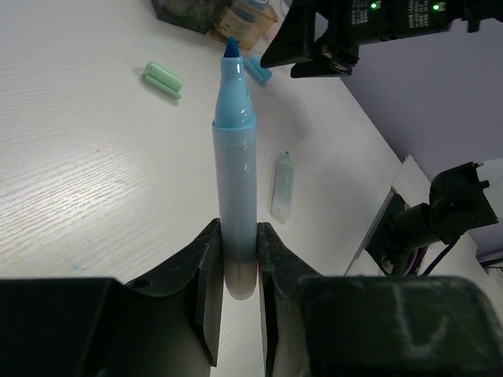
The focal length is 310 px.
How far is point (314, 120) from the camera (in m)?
0.52
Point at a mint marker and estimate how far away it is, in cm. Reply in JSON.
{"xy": [234, 133], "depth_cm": 9.8}
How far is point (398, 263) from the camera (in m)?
0.47
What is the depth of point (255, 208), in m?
0.12
